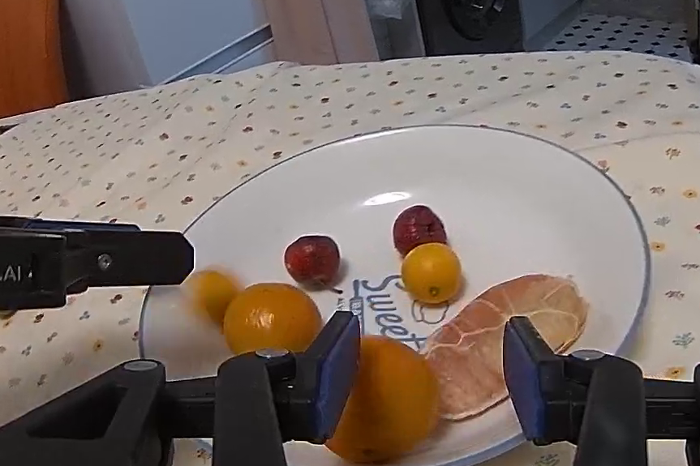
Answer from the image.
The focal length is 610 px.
Q: closer one? the peeled pomelo segment / the white plate
A: the peeled pomelo segment
Q: closer one? the small round brown fruit near [312, 260] / the large orange mandarin near [388, 417]
A: the large orange mandarin
Q: Does the small round brown fruit near [312, 260] measure less than 0.04 m from side to side?
A: yes
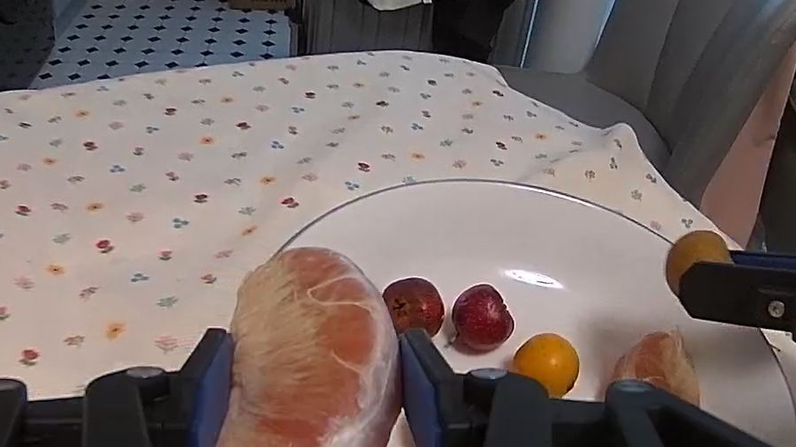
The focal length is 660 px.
Q: closer one? the large peeled pink-orange citrus segment near [313, 406] / the white plate
A: the large peeled pink-orange citrus segment
Q: Does the small red fruit near [484, 322] measure less than 0.05 m from side to side?
A: yes
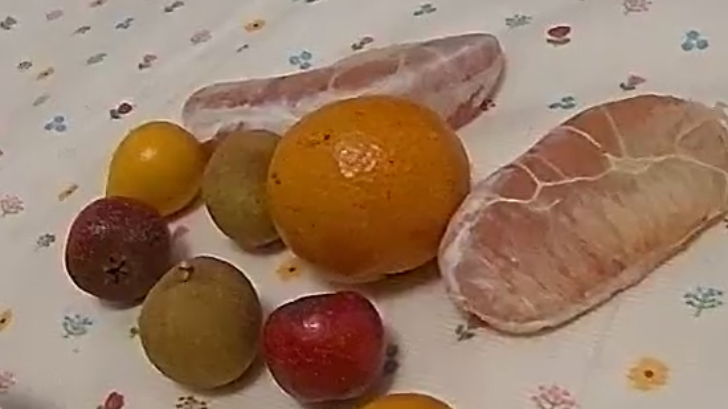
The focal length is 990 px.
Q: Does the kiwi near [203, 318] measure less than 0.048 m from side to side?
A: yes
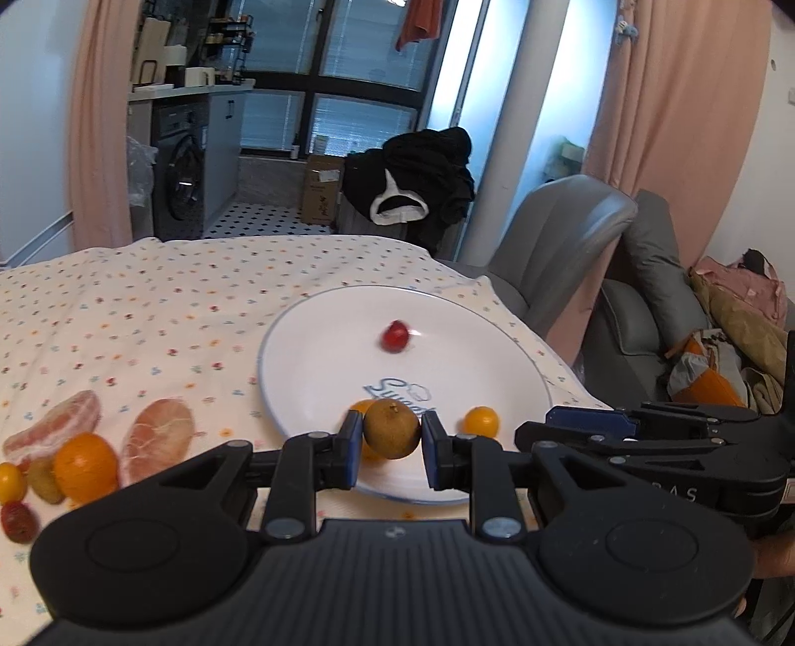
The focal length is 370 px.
Q: Does the brown kiwi-like fruit near [390, 422] measure less than 0.054 m from side to side?
A: yes
